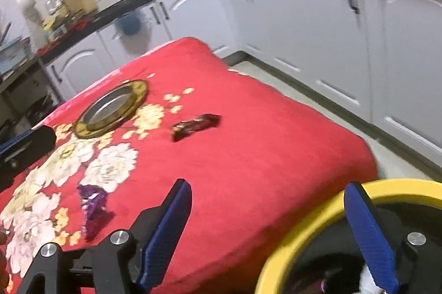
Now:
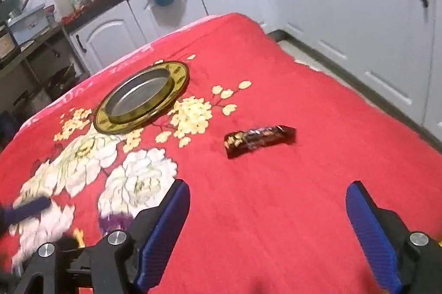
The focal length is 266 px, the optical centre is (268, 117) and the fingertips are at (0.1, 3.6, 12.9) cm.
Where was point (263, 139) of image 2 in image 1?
[197, 125]
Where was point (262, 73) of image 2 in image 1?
[203, 81]
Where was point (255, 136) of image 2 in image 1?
[191, 123]
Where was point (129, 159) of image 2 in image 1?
[102, 153]
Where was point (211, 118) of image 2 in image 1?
[163, 117]
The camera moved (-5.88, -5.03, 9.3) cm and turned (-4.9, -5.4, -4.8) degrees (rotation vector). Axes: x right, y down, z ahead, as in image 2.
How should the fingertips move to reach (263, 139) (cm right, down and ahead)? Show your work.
In image 1: (197, 125)
Lens distortion: small
Corrected for the turn = (197, 125) rotated by (4.9, 5.4, 4.8) degrees = (224, 97)
Parallax in y = 97 − 139 = -42 px
Pixels from centre = 97 − 117 = -20 px
Depth = (focal length × move down − pixels from centre × move ahead) ÷ parallax = (266 × (-5.03) − (-20) × 9.3) ÷ (-42) = (-1337.98 − (-186)) ÷ (-42) = -1151.98 ÷ (-42) = 27.4 cm
Right of the camera = (x − centre x) × depth ÷ focal length = (263 − 268) × 27.4 ÷ 266 = -0.5 cm
Down from the camera = (y − centre y) × depth ÷ focal length = (139 − 117) × 27.4 ÷ 266 = 2.3 cm
Offset = (right, down, depth) − fingertips = (-0.5, 2.3, 27.4) − (0.1, 3.6, 12.9) = (-0.6, -1.3, 14.5) cm
Between the fingers? no
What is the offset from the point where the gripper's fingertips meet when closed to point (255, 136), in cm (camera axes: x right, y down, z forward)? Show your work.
In image 1: (191, 123)
Lens distortion: small
Corrected for the turn = (191, 123) rotated by (4.9, 5.4, 4.8) degrees = (218, 95)
Parallax in y = 95 − 136 = -41 px
Pixels from centre = 95 − 117 = -22 px
Depth = (focal length × move down − pixels from centre × move ahead) ÷ parallax = (266 × (-5.03) − (-22) × 9.3) ÷ (-41) = (-1337.98 − (-204.6)) ÷ (-41) = -1133.38 ÷ (-41) = 27.6 cm
Right of the camera = (x − centre x) × depth ÷ focal length = (255 − 268) × 27.6 ÷ 266 = -1.3 cm
Down from the camera = (y − centre y) × depth ÷ focal length = (136 − 117) × 27.6 ÷ 266 = 2.0 cm
Offset = (right, down, depth) − fingertips = (-1.3, 2.0, 27.6) − (0.1, 3.6, 12.9) = (-1.4, -1.6, 14.7) cm
Between the fingers? no
